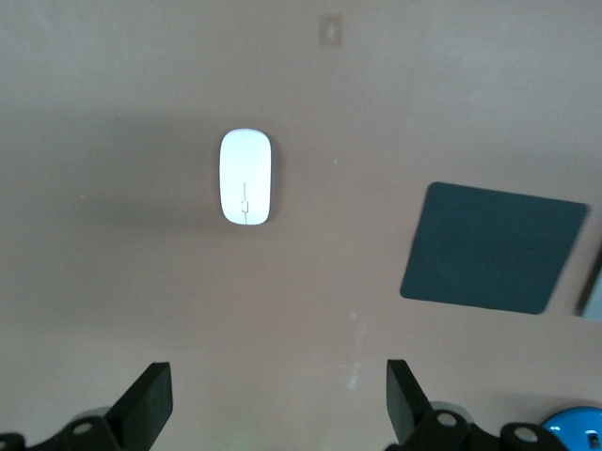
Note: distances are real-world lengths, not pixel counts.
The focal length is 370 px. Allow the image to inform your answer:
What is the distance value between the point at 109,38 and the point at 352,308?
42.2 cm

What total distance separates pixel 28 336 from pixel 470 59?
0.67 meters

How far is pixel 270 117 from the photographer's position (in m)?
0.40

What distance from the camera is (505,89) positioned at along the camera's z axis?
387mm

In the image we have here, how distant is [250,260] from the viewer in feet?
1.54

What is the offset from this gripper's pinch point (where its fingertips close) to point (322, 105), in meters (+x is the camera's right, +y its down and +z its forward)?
(0.030, -0.197, 0.230)

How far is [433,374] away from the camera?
0.54 m

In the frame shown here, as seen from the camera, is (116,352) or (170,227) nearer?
(170,227)

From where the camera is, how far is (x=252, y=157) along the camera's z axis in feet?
1.33

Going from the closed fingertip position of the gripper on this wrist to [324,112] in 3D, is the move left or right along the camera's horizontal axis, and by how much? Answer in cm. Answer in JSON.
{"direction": "right", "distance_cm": 3.3}

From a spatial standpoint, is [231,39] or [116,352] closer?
[231,39]

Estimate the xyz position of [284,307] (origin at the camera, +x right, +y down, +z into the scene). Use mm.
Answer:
(-26, 106, 497)

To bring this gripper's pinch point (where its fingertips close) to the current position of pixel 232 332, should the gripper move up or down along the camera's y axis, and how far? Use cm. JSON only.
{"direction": "down", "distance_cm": 8.3}

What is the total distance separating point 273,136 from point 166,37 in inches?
5.75

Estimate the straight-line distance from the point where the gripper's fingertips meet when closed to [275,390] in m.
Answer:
0.43

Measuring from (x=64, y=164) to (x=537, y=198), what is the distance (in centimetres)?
56.1

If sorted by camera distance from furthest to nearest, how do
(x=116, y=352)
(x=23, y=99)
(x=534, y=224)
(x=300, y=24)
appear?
(x=116, y=352) > (x=534, y=224) > (x=23, y=99) > (x=300, y=24)

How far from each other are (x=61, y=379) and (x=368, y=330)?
467 mm

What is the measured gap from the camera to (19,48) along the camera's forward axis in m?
0.37

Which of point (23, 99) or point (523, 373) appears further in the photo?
point (523, 373)

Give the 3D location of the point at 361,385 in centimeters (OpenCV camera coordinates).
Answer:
(8.8, 23.8, 55.2)

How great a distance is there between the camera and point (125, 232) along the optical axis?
453 mm

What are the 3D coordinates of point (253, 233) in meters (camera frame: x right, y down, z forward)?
(-0.063, 0.005, 0.454)

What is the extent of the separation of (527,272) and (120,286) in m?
0.54

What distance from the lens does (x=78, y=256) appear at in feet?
1.53

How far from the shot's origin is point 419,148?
413mm

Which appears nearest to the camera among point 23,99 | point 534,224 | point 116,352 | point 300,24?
point 300,24
